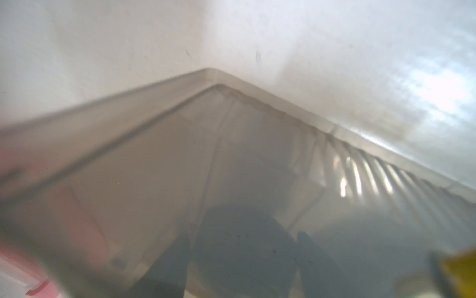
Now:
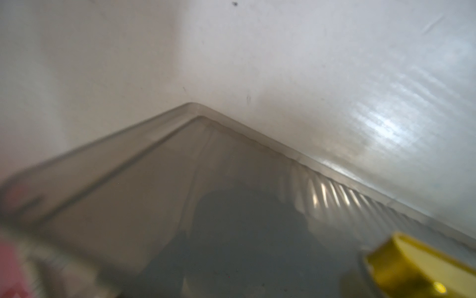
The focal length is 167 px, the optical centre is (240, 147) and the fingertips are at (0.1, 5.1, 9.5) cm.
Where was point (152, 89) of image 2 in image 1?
[156, 57]
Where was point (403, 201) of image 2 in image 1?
[470, 185]
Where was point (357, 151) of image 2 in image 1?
[409, 123]
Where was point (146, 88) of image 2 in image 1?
[150, 56]
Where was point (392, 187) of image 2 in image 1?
[456, 166]
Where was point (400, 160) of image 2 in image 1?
[466, 135]
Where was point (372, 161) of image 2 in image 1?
[429, 135]
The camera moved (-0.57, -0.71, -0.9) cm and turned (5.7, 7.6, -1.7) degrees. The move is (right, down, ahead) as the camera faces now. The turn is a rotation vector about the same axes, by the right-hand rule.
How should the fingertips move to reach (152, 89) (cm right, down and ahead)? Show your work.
Same point in image 1: (156, 57)
Lens distortion: small, but non-square pixels can throw off triangulation
Depth by eye ≈ 8.9 cm
Right of the camera ≈ -4.7 cm
Down from the camera ≈ -2.9 cm
Offset = (right, down, depth) - fingertips = (-4.7, -2.9, 8.9) - (0.1, 5.1, 9.5) = (-4.8, -8.0, -0.6) cm
Between the fingers? no
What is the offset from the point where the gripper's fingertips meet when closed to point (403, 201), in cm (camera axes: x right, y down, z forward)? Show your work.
Same point in image 1: (470, 185)
Lens distortion: small, but non-square pixels can throw off triangulation
Depth by eye ≈ 8.6 cm
Right of the camera ≈ 8.5 cm
Down from the camera ≈ 2.6 cm
Offset = (right, down, depth) - fingertips = (8.5, 2.6, 8.6) - (0.1, 5.1, 9.5) = (8.4, -2.5, -0.9) cm
Between the fingers? no
